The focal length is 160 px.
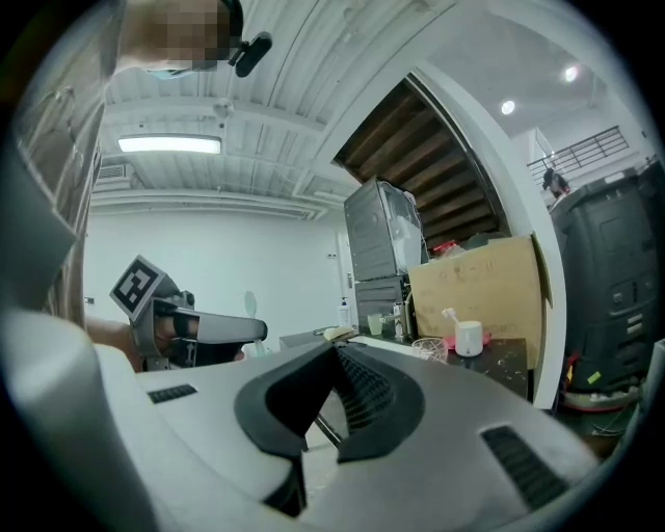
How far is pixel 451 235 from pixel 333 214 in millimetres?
2282

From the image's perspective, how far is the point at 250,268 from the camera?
2.299 metres

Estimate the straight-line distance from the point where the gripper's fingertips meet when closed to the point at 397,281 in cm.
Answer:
102.5

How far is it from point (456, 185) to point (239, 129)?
251.9cm

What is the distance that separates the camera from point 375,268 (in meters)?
1.201

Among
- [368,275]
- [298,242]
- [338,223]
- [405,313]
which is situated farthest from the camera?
[338,223]

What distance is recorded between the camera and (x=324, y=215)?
3.183 meters

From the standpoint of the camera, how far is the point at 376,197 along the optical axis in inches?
45.84

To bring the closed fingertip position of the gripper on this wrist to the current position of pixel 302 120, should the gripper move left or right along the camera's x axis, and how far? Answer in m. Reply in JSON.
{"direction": "left", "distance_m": 0.313}

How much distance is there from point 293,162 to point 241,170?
0.776 meters

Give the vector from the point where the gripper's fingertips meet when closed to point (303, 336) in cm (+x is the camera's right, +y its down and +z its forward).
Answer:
(-16.8, 36.6, 75.6)

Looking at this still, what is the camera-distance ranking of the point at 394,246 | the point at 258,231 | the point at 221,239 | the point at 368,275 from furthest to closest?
the point at 258,231
the point at 221,239
the point at 368,275
the point at 394,246

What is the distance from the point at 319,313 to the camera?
2.685 m

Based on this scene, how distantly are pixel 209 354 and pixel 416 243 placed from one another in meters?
1.307

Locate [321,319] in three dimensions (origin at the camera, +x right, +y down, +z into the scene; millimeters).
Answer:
(-218, 972, 2677)

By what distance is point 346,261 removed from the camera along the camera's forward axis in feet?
10.333

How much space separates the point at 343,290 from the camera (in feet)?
9.790

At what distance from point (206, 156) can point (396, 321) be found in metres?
2.648

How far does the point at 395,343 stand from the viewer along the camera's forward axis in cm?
61.6

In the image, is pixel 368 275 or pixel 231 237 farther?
pixel 231 237

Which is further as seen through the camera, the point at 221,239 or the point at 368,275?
the point at 221,239

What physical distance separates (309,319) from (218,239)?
77.59 inches

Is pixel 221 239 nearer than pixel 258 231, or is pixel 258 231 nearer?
pixel 221 239

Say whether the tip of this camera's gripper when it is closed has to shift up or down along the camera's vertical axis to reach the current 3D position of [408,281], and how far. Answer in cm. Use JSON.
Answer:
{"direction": "down", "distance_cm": 6.3}

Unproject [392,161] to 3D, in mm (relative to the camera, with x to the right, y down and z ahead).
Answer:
(700, -1238, 1629)

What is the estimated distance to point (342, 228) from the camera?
3.311m

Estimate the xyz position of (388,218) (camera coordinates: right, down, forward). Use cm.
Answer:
(40.4, -34.1, 111.2)
